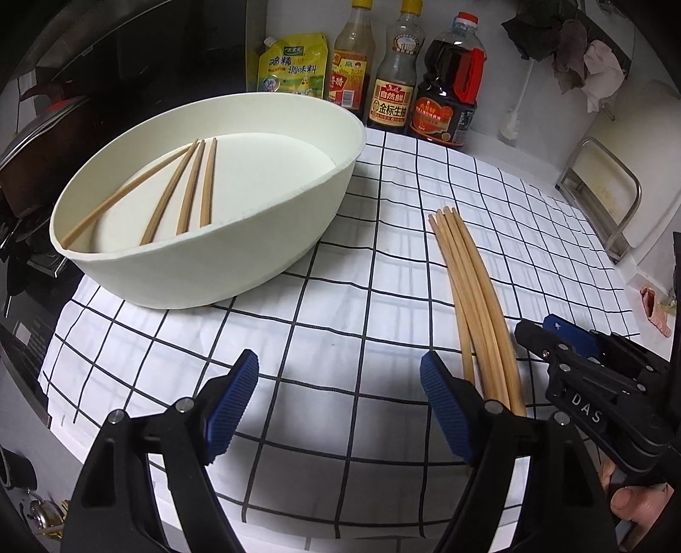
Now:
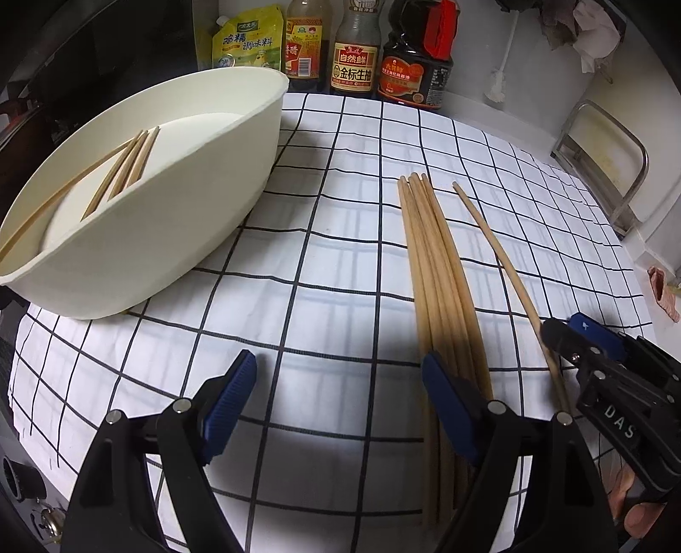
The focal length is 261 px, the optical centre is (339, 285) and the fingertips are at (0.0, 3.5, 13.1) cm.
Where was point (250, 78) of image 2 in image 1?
[315, 111]
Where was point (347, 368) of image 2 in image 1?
[412, 352]
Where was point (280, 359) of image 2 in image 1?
[363, 346]
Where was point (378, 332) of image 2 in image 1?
[431, 328]
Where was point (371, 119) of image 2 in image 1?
[408, 155]
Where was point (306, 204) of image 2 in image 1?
[368, 227]
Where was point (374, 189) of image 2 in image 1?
[418, 219]
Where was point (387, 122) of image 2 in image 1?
[421, 158]
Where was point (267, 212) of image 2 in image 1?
[337, 231]
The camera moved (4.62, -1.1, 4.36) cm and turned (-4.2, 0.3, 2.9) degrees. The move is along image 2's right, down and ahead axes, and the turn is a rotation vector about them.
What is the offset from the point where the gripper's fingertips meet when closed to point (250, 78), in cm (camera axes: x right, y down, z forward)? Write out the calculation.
Same point in image 1: (315, 111)
Lens distortion: too large to triangulate
Depth ≈ 18.2 cm
Right of the camera ≈ -8.7 cm
Down from the camera ≈ -20.1 cm
Offset = (right, down, depth) - fingertips = (-8.7, -20.1, 18.2) - (0.0, 3.5, 13.1) = (-8.7, -23.6, 5.1) cm
Between the fingers? no
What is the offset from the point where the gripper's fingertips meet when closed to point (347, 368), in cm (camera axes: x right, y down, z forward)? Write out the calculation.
Same point in image 1: (412, 352)
Lens distortion: too large to triangulate
Depth ≈ 12.5 cm
Right of the camera = (x - centre x) * depth / focal length = (347 - 339) * 12.5 / 261 = 0.4 cm
Down from the camera = (y - centre y) * depth / focal length = (368 - 285) * 12.5 / 261 = 4.0 cm
Offset = (right, down, depth) - fingertips = (0.4, 4.0, 12.5) - (0.0, 3.5, 13.1) = (0.4, 0.5, -0.6) cm
Between the fingers? yes
